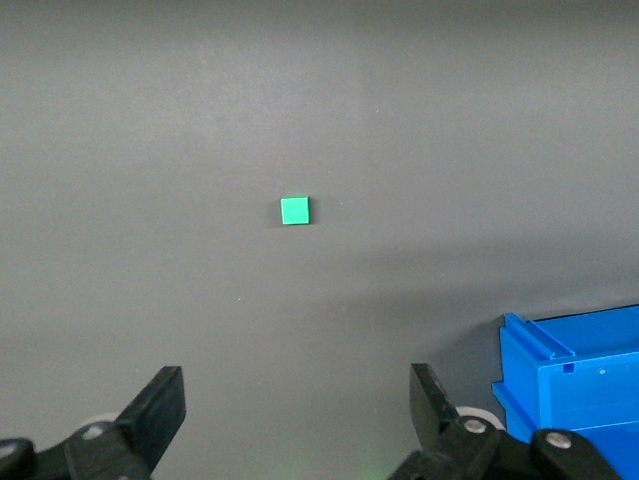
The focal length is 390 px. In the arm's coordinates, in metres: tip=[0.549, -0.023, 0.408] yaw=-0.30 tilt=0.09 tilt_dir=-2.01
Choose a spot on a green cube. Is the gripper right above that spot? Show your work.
Green cube: at (296, 209)
Going straight down, the gripper lands at: (319, 235)
Offset right in the image ≈ -0.032 m
Offset up in the image ≈ 0.040 m
Image right, in the arm's axes = (cos(yaw), sin(yaw)) = (cos(-0.30), sin(-0.30)) = (0.955, -0.296)
Image up, in the arm's axes = (-sin(yaw), cos(yaw)) = (0.296, 0.955)
Move = offset right × image right + offset up × image up = -0.032 × (0.955, -0.296) + 0.040 × (0.296, 0.955) = (-0.019, 0.048) m
New position = tip + move = (0.549, -0.023) + (-0.019, 0.048) = (0.530, 0.025) m
Length of the move = √((-0.019)² + 0.048²) = 0.052 m
Lined up (within 0.02 m)? 0.052 ≥ 0.02, so no
